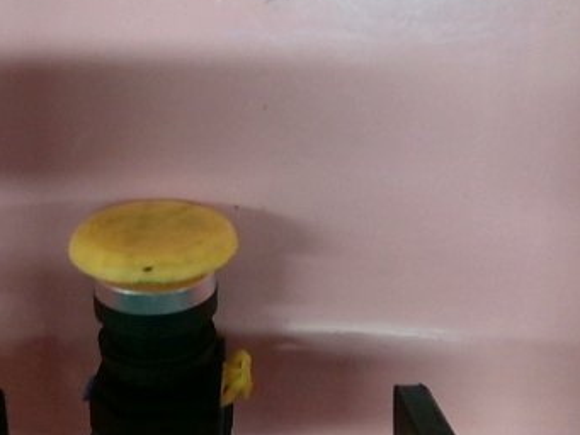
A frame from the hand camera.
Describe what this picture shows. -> A yellow mushroom-shaped push button on a black body with a silver ring stands against a plain pinkish surface, with dark gripper tips at the bottom edge.
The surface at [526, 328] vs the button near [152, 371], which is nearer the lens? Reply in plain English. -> The nearer one is the button near [152, 371].
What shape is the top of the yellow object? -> It is round and wide, like a mushroom cap.
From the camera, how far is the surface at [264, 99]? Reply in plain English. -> It's about 0.166 m away.
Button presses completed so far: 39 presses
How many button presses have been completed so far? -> 39 presses have been completed so far.
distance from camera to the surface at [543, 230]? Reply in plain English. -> Roughly 0.179 m from the viewpoint.
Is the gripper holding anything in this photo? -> No, the gripper doesn't appear to be holding anything.
